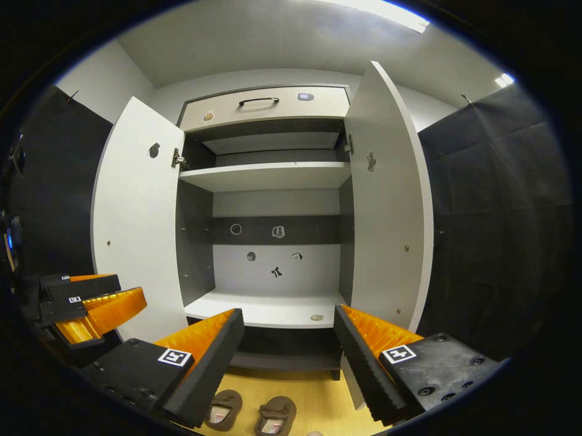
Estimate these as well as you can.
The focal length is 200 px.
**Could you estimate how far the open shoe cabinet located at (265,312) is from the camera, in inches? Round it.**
20 in or so.

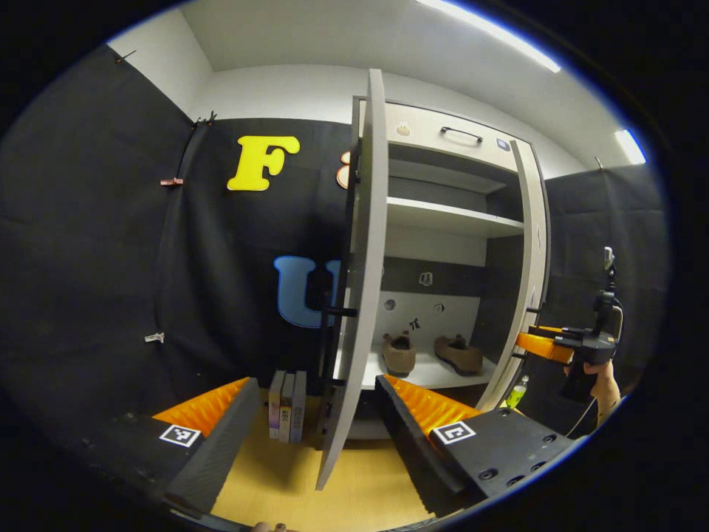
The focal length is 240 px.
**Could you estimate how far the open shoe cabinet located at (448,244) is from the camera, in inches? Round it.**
30 in or so.

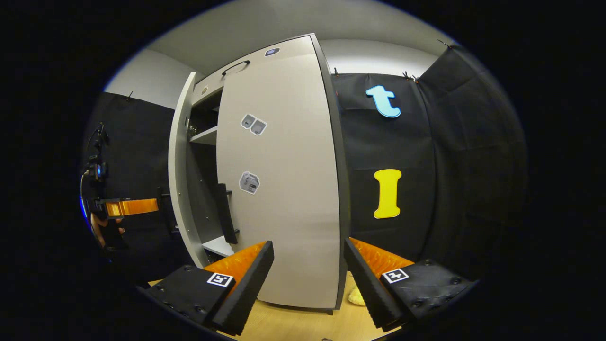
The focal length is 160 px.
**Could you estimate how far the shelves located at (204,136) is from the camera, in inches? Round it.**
17 in or so.

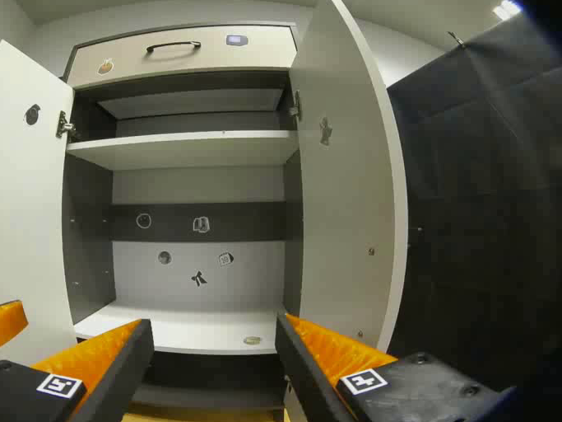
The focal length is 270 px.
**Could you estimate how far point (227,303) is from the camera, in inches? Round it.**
27 in or so.

